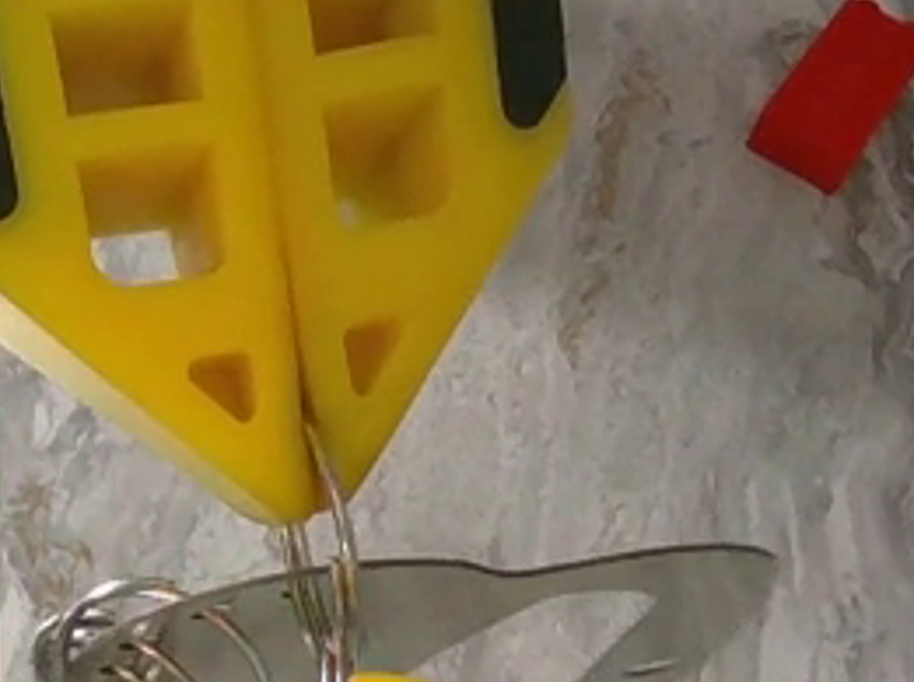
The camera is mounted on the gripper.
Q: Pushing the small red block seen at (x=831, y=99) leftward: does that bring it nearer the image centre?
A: yes
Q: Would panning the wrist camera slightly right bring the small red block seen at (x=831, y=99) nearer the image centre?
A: yes
